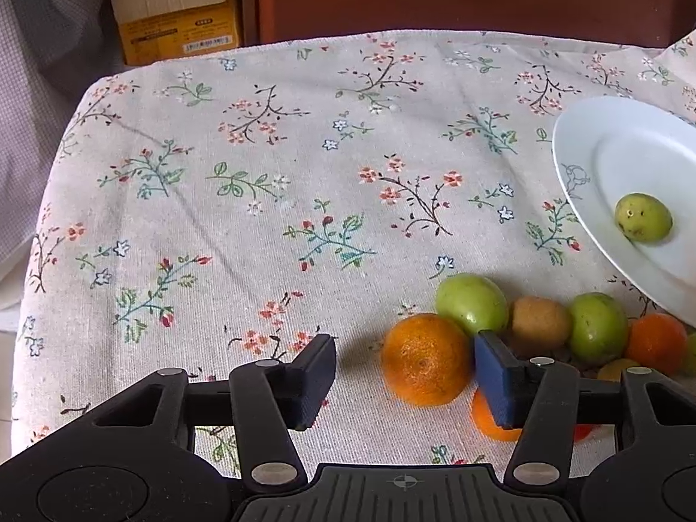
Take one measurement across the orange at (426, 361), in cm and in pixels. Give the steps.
True size: about 3.4 cm
Edges: (426, 313), (426, 406)
Apparent size = 406 - 313 = 93 px
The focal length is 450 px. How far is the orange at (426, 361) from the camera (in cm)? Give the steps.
Depth = focal length * true size / apparent size = 450 * 3.4 / 93 = 16.5 cm
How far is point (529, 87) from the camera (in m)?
0.314
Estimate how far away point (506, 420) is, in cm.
10.3
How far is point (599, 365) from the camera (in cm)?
17.4
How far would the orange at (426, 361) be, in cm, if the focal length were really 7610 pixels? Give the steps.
Depth = focal length * true size / apparent size = 7610 * 3.4 / 93 = 278.2 cm
